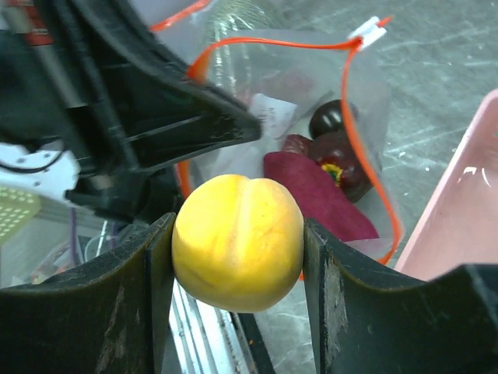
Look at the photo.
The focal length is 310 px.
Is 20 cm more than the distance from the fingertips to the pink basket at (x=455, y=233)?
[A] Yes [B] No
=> [B]
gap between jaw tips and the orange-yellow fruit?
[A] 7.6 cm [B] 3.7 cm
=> [B]
